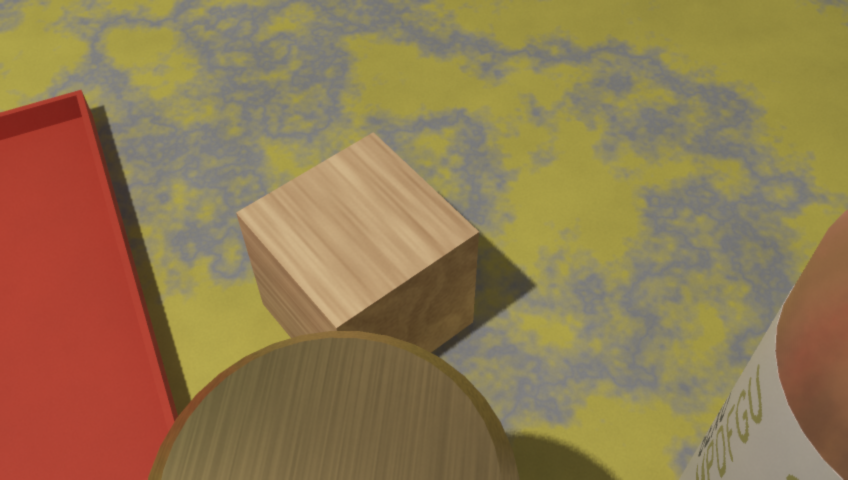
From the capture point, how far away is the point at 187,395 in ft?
1.00

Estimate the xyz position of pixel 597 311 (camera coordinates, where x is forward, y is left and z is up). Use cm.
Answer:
(32.2, -6.3, -2.6)

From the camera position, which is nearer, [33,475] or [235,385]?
[235,385]

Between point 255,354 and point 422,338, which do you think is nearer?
point 255,354

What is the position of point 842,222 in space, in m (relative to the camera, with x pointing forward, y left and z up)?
(0.167, -0.079, 0.003)

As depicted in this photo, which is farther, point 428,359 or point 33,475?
point 33,475

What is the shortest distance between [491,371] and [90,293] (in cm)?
14.9

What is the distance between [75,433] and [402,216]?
130 mm

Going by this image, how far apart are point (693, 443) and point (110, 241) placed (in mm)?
223

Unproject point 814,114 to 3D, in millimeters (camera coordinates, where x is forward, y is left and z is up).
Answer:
(379, -166, 53)

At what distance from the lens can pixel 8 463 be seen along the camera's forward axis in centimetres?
28.7

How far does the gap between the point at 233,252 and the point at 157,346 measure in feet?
0.15

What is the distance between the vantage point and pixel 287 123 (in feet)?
1.24

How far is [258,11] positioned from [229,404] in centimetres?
28.2

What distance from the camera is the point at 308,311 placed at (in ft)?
0.90

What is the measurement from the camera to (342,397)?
0.18 meters

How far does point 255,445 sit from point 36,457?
0.15 metres

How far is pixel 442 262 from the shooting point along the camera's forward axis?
274 millimetres

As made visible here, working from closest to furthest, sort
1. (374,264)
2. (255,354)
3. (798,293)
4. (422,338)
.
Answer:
(798,293) → (255,354) → (374,264) → (422,338)

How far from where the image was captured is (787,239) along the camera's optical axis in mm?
340

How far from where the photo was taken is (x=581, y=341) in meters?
0.32

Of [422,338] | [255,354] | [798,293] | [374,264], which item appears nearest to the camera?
[798,293]

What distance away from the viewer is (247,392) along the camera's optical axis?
7.22 inches
